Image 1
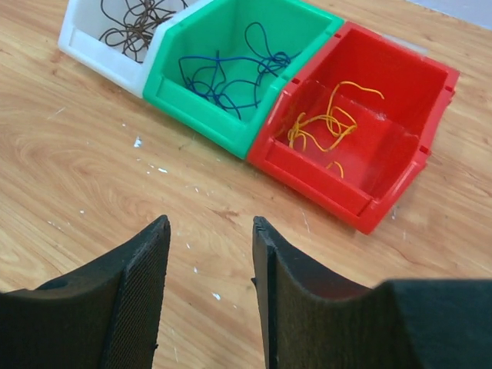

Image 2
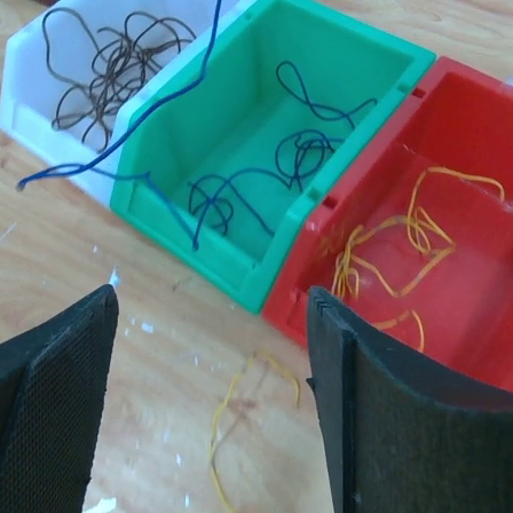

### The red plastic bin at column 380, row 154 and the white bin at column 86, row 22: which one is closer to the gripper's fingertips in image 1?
red plastic bin

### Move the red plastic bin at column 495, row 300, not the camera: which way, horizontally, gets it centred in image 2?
left

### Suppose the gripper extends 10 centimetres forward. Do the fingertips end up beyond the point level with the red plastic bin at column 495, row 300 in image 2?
Yep.

